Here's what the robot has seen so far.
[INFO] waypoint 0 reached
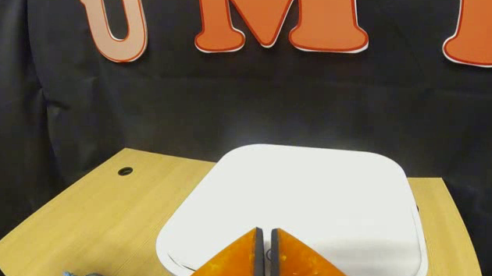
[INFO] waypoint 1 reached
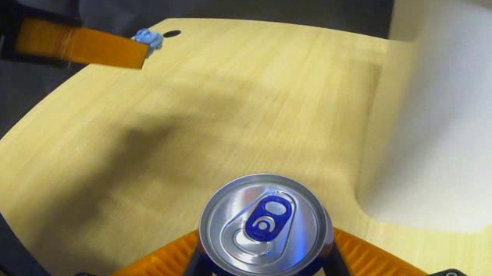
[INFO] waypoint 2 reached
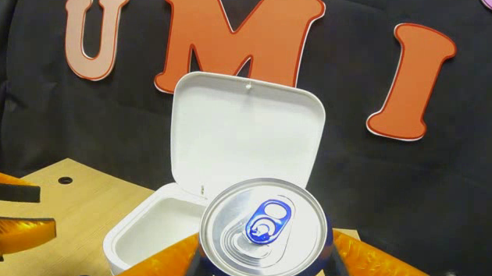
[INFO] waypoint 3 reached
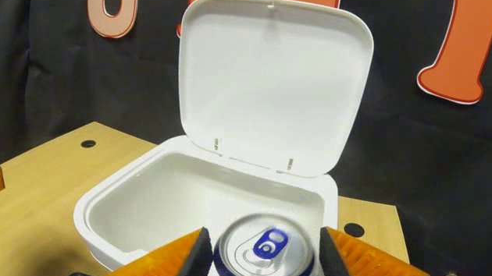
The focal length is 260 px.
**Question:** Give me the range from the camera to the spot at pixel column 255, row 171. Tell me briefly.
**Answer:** Maybe 28.7 cm.

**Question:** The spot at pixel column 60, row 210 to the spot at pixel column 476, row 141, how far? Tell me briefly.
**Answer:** Close to 99.9 cm.

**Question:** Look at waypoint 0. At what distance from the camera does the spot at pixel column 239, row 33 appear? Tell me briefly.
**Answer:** Roughly 47.5 cm from the viewpoint.

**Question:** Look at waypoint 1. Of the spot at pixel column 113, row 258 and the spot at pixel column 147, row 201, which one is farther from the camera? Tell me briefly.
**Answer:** It would be the spot at pixel column 147, row 201.

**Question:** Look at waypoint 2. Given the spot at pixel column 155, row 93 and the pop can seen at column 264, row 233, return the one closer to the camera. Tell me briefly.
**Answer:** It looks like the pop can seen at column 264, row 233 is nearer.

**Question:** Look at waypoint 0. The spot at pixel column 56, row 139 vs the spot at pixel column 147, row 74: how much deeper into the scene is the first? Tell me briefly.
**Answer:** 11.1 cm, approximately.

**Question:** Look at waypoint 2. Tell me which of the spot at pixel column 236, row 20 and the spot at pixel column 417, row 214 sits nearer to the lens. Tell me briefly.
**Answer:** the spot at pixel column 236, row 20

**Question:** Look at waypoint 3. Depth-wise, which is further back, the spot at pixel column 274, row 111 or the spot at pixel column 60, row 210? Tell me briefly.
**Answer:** The spot at pixel column 60, row 210 is deeper.

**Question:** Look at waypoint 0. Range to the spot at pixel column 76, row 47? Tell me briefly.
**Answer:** The camera is 66.7 cm from the spot at pixel column 76, row 47.

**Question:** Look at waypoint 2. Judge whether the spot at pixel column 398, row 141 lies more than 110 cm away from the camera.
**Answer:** nope

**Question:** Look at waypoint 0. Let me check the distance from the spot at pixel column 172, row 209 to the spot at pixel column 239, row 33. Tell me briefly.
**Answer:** Roughly 51.7 cm.

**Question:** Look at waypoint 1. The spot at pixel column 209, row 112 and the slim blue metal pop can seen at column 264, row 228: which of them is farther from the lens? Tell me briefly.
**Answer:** Probably the spot at pixel column 209, row 112.

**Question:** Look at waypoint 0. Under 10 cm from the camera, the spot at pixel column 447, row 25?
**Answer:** nope

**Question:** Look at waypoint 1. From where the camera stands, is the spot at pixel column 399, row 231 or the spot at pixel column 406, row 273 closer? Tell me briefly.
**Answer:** Looks like the spot at pixel column 406, row 273.

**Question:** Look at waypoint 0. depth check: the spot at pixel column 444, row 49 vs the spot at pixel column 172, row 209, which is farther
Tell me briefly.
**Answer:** It's the spot at pixel column 172, row 209.

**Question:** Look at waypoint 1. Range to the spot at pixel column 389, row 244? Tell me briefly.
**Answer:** Its depth is about 19.1 cm.

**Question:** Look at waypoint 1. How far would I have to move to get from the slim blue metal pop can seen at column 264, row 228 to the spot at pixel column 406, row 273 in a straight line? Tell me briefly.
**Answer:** approx 7.4 cm

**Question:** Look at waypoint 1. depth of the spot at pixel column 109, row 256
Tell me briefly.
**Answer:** The spot at pixel column 109, row 256 sits about 20.2 cm away.

